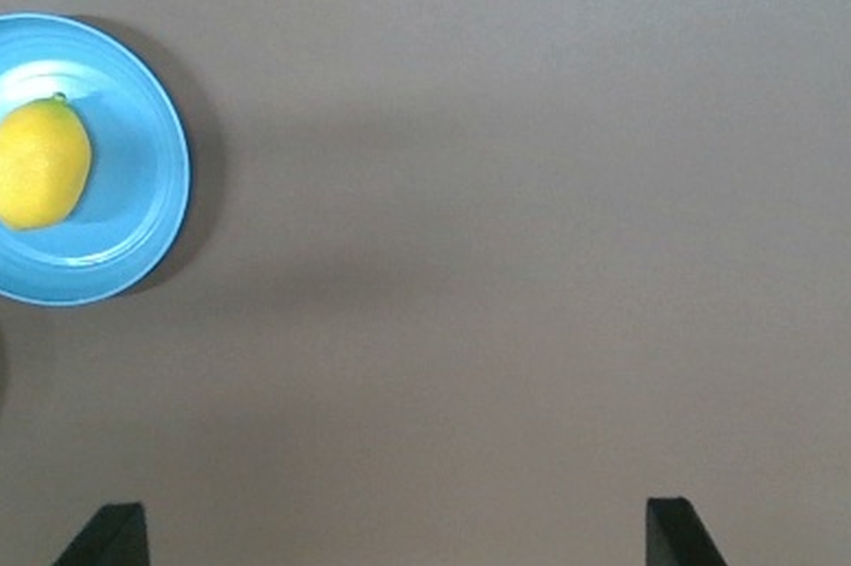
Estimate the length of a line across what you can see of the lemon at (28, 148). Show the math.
Physical span ≈ 7.6 cm
Opposite edges: (18, 107), (49, 223)
Span in the image = sqrt((49 - 18)^2 + (223 - 107)^2) = 120 px
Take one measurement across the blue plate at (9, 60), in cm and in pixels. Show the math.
Physical span ≈ 19.9 cm
Opposite edges: (43, 16), (43, 304)
Span in the image = 304 - 16 = 288 px
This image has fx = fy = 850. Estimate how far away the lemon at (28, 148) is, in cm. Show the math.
Distance = focal length * physical span / span in the image = 850 * 7.6 / 120 = 53.8 cm
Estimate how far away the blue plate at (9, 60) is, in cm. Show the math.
Distance = focal length * physical span / span in the image = 850 * 19.9 / 288 = 58.7 cm
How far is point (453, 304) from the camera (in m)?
0.607
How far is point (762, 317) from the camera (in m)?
0.601
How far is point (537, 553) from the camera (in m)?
0.643
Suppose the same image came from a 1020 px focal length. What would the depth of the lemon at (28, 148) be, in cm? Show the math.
Distance = focal length * physical span / span in the image = 1020 * 7.6 / 120 = 64.6 cm
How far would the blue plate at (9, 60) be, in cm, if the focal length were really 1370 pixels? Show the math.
Distance = focal length * physical span / span in the image = 1370 * 19.9 / 288 = 94.7 cm
